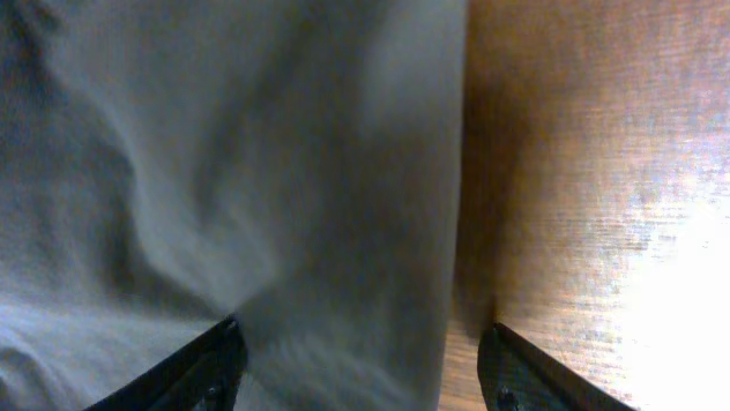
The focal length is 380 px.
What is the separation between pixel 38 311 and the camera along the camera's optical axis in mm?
132

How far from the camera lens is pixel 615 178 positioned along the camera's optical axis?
2.90 inches

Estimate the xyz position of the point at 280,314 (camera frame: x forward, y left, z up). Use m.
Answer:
(0.107, 0.024, -0.031)

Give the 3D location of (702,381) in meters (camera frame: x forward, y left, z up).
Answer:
(0.082, -0.074, -0.038)

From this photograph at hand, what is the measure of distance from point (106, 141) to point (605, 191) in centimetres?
12.6

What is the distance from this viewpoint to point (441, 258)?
0.094 meters

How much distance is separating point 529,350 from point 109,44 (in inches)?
4.78

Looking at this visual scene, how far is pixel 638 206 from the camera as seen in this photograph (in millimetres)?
74

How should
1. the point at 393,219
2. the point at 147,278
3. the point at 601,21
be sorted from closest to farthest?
the point at 601,21, the point at 393,219, the point at 147,278

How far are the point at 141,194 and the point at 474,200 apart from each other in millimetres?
91

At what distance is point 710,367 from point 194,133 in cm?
12.9

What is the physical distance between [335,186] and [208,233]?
0.041 meters

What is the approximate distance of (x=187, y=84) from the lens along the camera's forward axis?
0.091 meters

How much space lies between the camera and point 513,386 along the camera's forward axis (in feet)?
0.250

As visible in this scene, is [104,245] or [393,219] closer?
[393,219]

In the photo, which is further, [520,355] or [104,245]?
[104,245]

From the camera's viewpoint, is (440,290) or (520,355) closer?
(520,355)

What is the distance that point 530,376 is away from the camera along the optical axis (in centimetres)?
6.9

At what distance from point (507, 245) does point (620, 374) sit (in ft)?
0.136

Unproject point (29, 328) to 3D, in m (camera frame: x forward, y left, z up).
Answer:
(0.137, 0.125, -0.046)

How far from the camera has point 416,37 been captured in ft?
0.241

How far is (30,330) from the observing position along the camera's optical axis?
13.8cm

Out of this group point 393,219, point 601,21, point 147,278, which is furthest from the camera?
point 147,278
